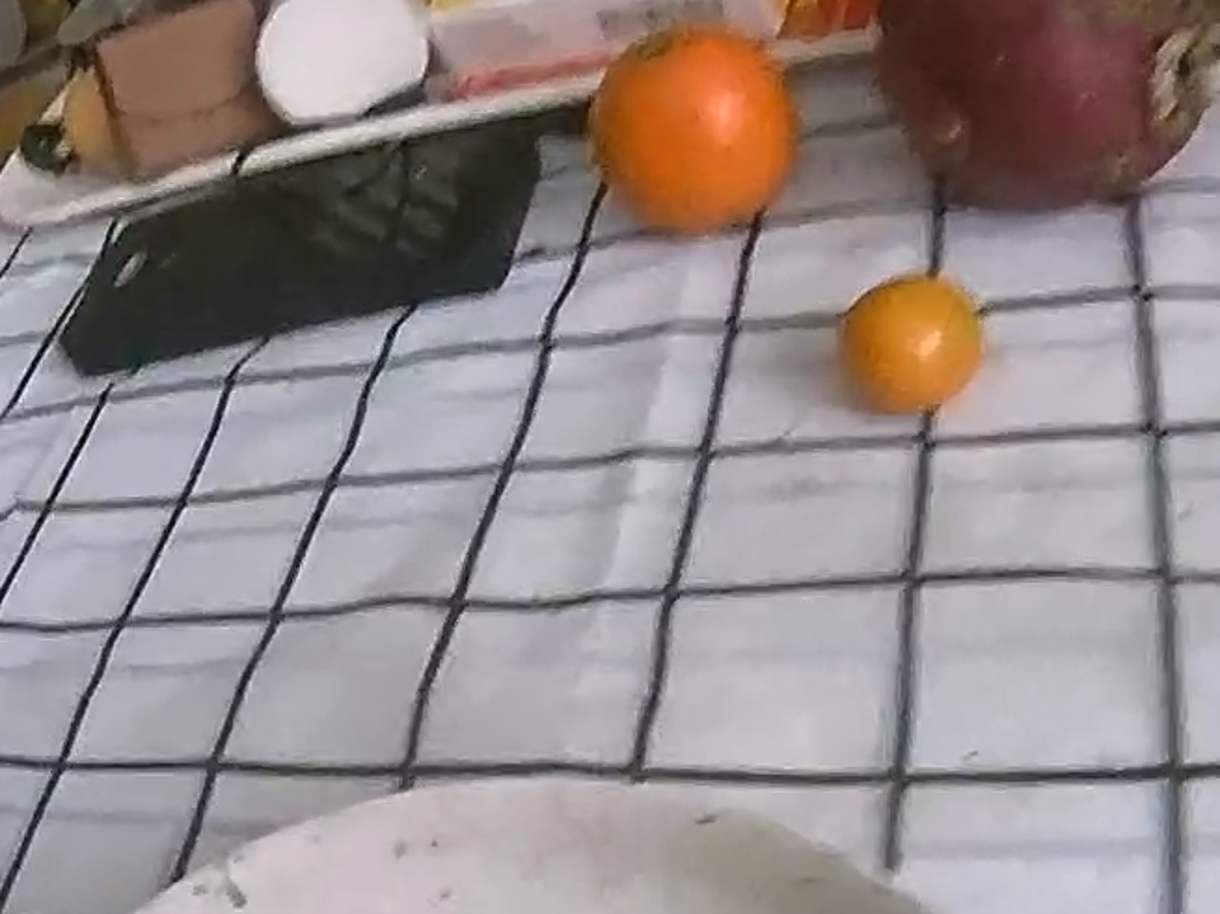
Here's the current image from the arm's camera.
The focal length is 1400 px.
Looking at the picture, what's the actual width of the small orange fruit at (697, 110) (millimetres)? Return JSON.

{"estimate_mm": 49}

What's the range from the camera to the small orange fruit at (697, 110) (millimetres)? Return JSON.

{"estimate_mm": 310}

